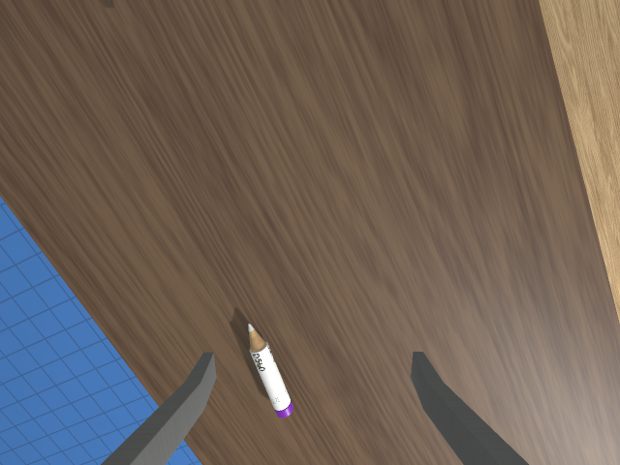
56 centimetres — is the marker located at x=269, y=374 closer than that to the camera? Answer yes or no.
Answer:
Yes.
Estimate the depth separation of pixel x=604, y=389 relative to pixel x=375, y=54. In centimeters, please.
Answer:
The gap is 7 centimetres.
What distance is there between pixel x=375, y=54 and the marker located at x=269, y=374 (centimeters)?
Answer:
Looks like 24 centimetres.
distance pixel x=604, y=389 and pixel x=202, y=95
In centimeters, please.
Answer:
Straight line: 39 centimetres.
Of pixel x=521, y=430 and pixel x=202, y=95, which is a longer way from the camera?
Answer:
It's pixel x=521, y=430.
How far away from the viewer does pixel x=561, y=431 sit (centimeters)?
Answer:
30 centimetres or so.
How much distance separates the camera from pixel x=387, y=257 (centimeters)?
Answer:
About 25 centimetres.
